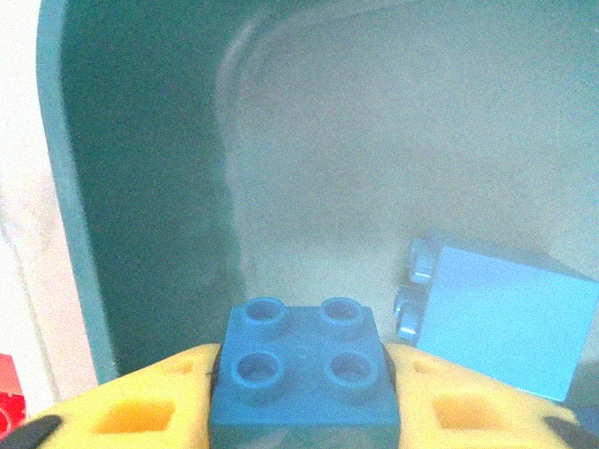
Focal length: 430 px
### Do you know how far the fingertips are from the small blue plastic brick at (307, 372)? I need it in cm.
1.5 centimetres

